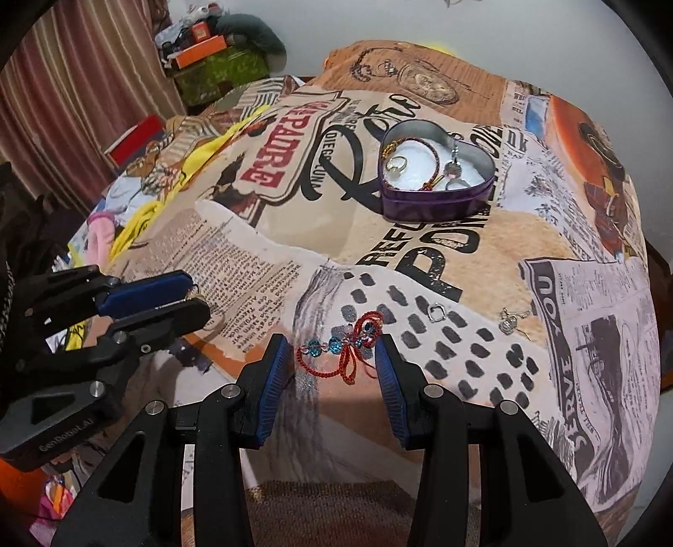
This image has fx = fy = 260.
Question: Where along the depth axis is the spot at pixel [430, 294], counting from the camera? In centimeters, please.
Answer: 13.4 cm

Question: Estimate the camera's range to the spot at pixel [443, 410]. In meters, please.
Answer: 0.065 m

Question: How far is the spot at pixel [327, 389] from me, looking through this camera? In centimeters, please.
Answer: 11.0 cm

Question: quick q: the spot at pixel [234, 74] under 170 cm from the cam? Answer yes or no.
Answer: yes

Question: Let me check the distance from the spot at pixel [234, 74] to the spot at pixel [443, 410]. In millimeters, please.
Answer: 1648 mm

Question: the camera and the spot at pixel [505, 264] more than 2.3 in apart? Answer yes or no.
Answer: yes

